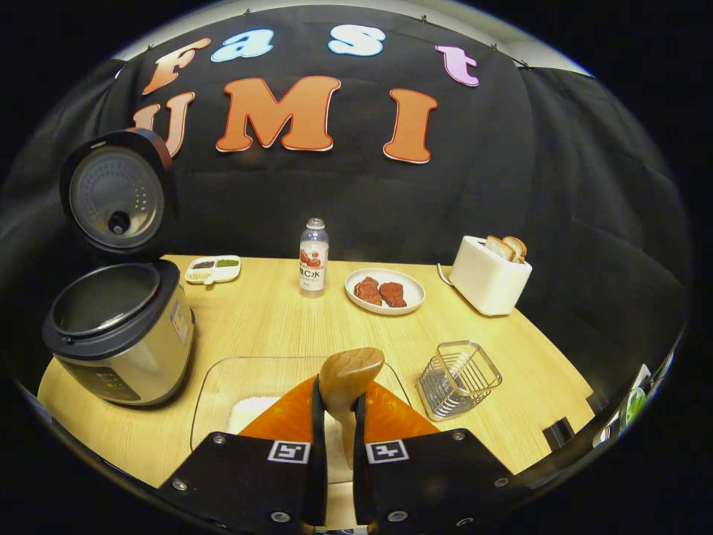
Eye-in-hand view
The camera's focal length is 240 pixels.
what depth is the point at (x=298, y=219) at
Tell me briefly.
The point at (x=298, y=219) is at a depth of 73.5 cm.
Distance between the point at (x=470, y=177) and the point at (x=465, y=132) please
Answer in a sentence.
The segment joining the point at (x=470, y=177) and the point at (x=465, y=132) has a length of 19.2 cm.
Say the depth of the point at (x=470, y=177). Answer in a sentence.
From the viewpoint of this photo, the point at (x=470, y=177) is 73.6 cm away.
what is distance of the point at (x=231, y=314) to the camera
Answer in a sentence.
Judging by eye, the point at (x=231, y=314) is 46.1 cm from the camera.
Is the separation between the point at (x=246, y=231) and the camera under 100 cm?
Yes.
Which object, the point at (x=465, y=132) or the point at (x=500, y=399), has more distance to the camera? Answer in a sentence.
Between the point at (x=465, y=132) and the point at (x=500, y=399), the greater distance from the camera belongs to the point at (x=465, y=132).
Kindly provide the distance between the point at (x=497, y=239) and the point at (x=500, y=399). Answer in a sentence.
The 3D distance between the point at (x=497, y=239) and the point at (x=500, y=399) comes to 42.4 cm.
